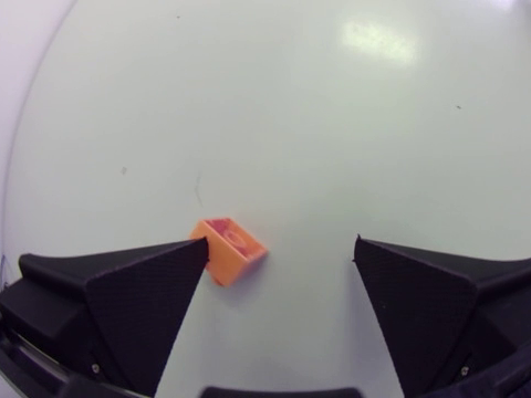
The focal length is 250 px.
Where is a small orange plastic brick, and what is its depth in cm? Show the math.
Position in the image: (238, 249)
Edges: (201, 221), (244, 269)
Size in pixels = √((244 - 201)² + (269 - 221)²) = 64 px
True size ≈ 3.0 cm
Depth = focal length · true size / size in pixels = 250 · 3.0 / 64 = 11.7 cm
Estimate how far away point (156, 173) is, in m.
0.17
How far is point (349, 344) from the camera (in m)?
0.12
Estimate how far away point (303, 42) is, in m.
0.15
